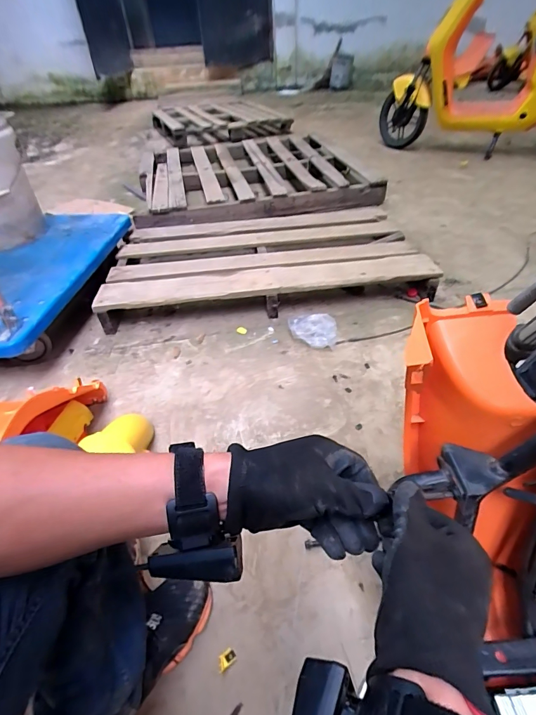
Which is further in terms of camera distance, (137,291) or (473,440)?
(137,291)

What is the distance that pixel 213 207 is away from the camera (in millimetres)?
1758

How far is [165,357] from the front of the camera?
3.725 ft

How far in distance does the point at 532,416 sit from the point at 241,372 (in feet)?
2.623

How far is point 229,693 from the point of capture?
1.793 feet

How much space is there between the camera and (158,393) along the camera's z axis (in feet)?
3.362

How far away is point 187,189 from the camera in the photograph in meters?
2.175

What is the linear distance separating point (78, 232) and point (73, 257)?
0.216 meters

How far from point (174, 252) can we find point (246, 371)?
0.697 metres

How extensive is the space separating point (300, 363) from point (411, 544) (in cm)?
84.8

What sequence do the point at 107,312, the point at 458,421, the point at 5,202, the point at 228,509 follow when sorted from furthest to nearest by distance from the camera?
the point at 5,202
the point at 107,312
the point at 458,421
the point at 228,509

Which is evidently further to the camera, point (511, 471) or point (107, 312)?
point (107, 312)

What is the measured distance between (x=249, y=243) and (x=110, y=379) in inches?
29.55

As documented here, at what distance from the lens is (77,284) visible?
1.180 meters

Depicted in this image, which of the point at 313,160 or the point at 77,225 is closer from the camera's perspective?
the point at 77,225

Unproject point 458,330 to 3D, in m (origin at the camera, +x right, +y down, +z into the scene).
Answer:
(0.179, -0.025, 0.347)

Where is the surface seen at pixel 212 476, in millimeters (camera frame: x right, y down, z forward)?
(-40, 86, 268)

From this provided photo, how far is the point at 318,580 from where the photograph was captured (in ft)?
2.155

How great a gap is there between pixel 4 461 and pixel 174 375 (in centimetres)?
82.3

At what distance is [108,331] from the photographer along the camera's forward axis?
120.9 cm

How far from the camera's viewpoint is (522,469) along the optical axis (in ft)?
1.017

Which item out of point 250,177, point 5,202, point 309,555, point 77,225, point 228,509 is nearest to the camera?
point 228,509

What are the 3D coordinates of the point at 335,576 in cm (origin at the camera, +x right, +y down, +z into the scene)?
(12.2, 39.1, 66.1)
